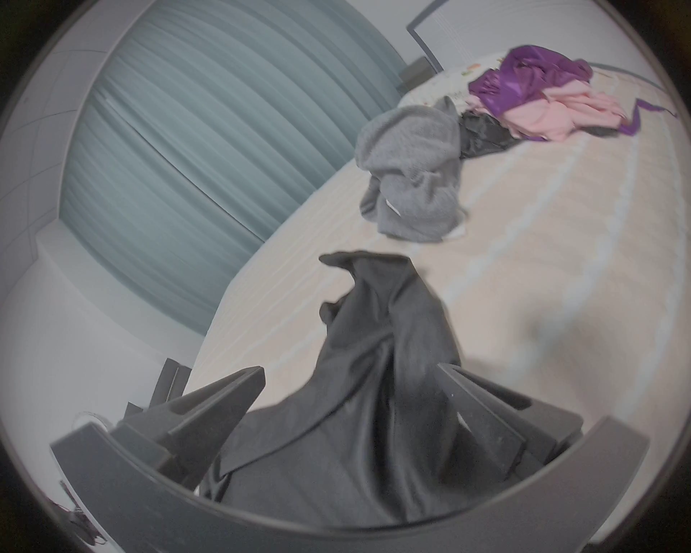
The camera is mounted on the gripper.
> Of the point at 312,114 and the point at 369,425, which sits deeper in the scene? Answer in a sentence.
Between the point at 312,114 and the point at 369,425, the more distant from the lens is the point at 312,114.
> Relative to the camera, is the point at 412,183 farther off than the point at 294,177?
no
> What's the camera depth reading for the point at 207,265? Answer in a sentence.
The photo places the point at 207,265 at a depth of 57.1 in.
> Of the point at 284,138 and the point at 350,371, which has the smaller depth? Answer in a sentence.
Comparing the point at 284,138 with the point at 350,371, the nearer to the camera is the point at 350,371.
